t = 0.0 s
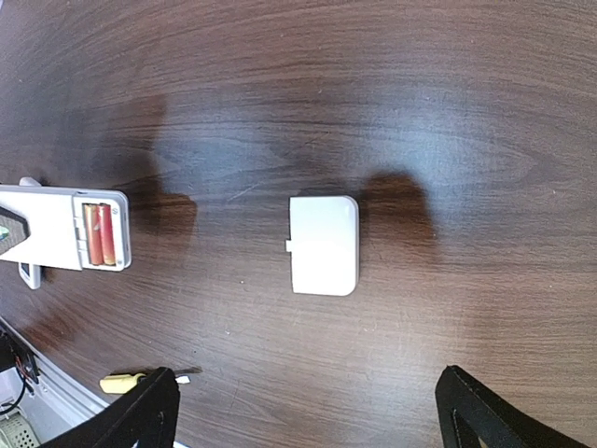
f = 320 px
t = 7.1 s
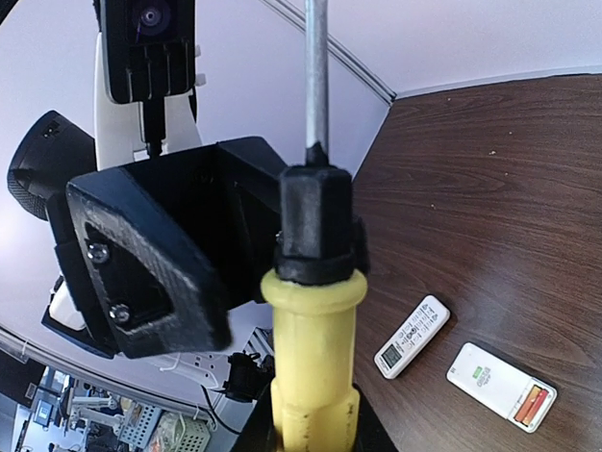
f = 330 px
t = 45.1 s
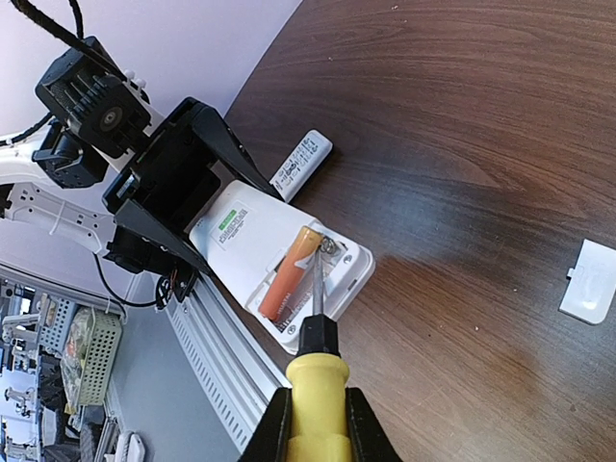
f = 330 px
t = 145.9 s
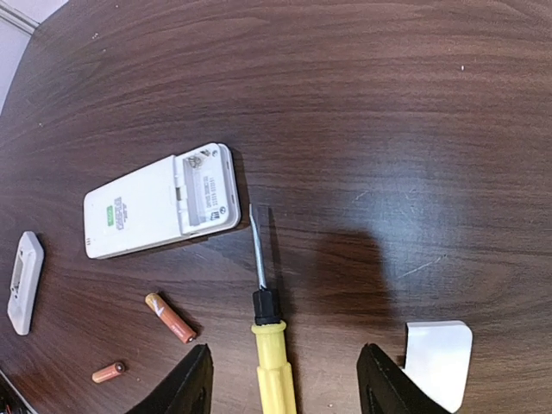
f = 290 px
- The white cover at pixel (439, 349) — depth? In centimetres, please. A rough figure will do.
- Around 12 cm.
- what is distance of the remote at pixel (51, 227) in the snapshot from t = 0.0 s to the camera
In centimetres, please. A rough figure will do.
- Around 16 cm.
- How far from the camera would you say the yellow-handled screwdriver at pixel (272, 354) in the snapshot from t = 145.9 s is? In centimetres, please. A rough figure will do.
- Around 15 cm.
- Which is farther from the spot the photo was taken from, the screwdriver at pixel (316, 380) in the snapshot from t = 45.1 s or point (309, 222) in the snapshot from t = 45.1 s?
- Point (309, 222) in the snapshot from t = 45.1 s.
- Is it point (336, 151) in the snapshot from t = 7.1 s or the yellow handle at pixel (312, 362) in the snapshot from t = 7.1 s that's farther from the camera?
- Point (336, 151) in the snapshot from t = 7.1 s.
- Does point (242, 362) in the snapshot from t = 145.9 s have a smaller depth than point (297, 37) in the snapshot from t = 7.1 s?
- Yep.
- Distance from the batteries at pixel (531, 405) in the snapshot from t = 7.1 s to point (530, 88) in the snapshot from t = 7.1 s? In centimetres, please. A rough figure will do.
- Around 50 cm.
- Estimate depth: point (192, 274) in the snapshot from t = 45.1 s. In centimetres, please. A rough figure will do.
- Around 53 cm.
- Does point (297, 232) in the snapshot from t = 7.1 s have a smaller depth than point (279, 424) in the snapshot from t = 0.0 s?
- Yep.
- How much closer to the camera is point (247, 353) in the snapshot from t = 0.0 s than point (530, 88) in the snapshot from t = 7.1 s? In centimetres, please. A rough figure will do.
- 24 cm.
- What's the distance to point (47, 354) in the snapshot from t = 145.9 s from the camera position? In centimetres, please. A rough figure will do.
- Around 23 cm.
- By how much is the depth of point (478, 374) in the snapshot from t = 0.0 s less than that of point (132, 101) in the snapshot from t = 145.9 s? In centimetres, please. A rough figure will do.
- 7 cm.
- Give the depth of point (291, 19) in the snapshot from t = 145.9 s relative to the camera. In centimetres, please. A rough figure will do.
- Around 19 cm.
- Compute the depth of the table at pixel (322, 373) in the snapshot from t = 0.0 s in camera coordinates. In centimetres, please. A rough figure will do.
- Around 19 cm.
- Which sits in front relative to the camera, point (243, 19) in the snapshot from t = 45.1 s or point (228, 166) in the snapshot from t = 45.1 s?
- Point (228, 166) in the snapshot from t = 45.1 s.
